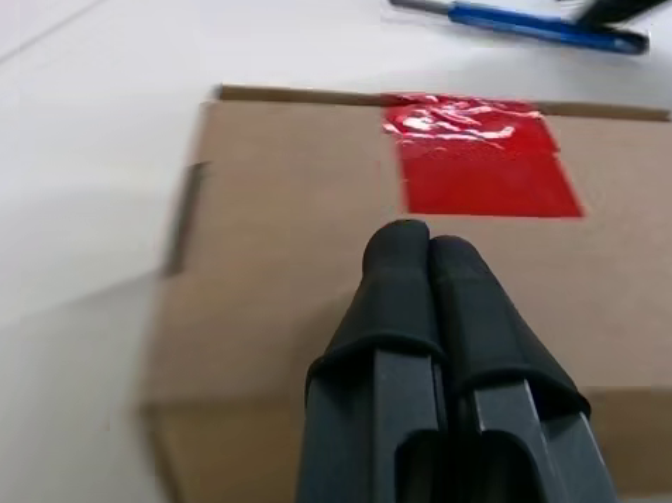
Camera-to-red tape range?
Roughly 13.9 centimetres.

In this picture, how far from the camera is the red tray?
I can't tell, because I don't see any red tray.

